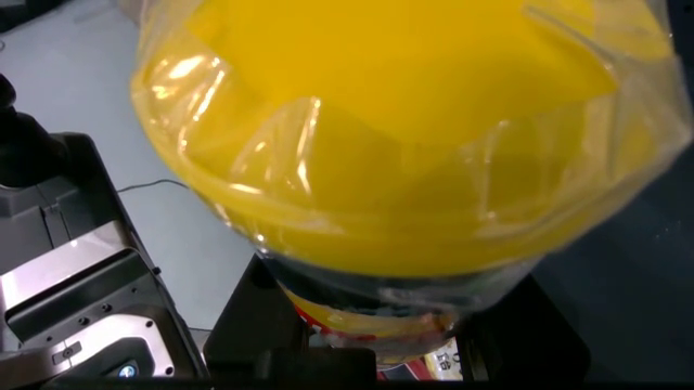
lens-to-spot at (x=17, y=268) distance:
40 centimetres.
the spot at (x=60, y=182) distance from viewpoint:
46 centimetres.
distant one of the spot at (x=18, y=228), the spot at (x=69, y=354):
The spot at (x=18, y=228).
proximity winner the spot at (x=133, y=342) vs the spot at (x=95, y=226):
The spot at (x=133, y=342).
